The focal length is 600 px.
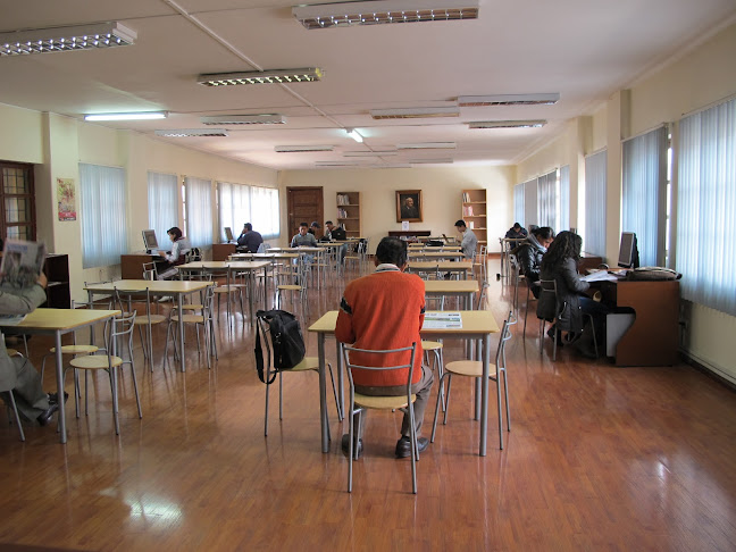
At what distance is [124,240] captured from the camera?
10.2m

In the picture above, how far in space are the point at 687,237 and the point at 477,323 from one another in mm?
2944

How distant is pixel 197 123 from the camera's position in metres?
9.22

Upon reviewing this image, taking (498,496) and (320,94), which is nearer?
(498,496)

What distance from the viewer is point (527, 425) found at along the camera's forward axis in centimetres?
387

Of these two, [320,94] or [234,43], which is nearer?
[234,43]

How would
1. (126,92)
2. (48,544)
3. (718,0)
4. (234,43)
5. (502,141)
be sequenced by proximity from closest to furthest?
(48,544) → (718,0) → (234,43) → (126,92) → (502,141)

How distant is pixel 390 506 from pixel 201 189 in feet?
36.8

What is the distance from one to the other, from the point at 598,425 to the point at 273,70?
438cm

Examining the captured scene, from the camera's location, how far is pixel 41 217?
8484mm

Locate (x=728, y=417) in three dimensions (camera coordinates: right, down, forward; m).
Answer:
(2.40, 0.94, 3.97)

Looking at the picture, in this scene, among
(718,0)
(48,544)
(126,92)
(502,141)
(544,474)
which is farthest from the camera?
(502,141)

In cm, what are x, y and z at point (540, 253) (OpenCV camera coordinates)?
(222, -29, 767)

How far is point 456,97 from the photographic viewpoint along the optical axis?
739 cm

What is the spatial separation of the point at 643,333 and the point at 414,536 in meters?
3.60

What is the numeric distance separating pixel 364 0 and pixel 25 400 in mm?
3483

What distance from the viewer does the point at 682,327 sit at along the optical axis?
5.55 m

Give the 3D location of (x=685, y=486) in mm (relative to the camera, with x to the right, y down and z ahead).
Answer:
(1589, 1054, 2980)

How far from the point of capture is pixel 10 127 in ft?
25.7

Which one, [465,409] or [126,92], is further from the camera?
[126,92]

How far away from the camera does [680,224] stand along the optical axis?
554cm

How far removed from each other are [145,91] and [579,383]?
221 inches

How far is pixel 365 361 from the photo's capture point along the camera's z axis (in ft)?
9.87
